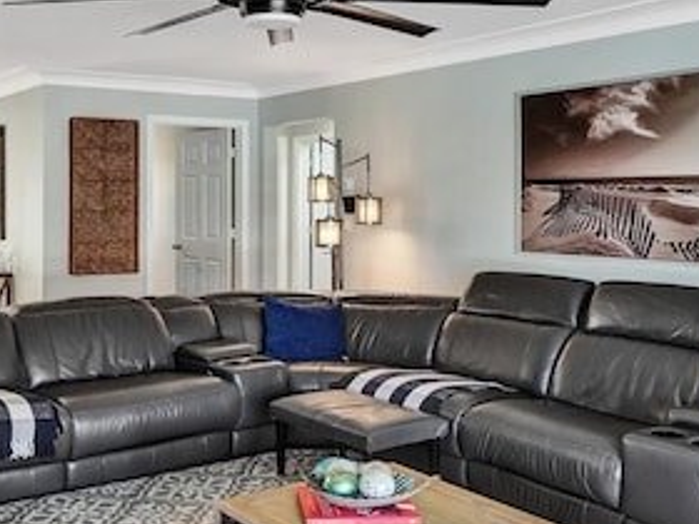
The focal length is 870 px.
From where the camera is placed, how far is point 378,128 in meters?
6.24

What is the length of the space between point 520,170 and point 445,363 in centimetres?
125

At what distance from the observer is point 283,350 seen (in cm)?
515

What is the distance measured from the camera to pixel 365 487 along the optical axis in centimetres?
275

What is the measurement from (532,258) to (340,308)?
1.17m

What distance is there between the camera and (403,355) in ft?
16.7

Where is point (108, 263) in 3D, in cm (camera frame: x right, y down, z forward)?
(-194, 1, 681)

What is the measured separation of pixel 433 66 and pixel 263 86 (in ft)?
6.30

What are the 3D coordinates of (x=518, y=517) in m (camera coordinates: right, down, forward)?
(0.51, 0.79, 2.79)

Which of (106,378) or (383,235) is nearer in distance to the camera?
(106,378)

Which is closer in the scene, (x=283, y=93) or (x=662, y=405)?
(x=662, y=405)

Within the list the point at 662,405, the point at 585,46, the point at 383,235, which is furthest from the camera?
the point at 383,235

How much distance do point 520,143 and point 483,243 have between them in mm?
675

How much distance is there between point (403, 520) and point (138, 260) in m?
4.73

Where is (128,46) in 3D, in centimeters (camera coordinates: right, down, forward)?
(-141, -138, 535)

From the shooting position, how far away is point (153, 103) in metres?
6.85

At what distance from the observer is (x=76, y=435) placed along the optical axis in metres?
3.89

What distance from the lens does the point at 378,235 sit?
6314 millimetres

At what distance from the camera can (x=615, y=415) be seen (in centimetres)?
407

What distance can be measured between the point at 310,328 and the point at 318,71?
2249mm

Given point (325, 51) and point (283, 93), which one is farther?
point (283, 93)

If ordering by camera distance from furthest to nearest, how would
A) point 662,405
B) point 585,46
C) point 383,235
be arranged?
point 383,235 > point 585,46 > point 662,405

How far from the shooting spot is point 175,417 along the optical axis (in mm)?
4219
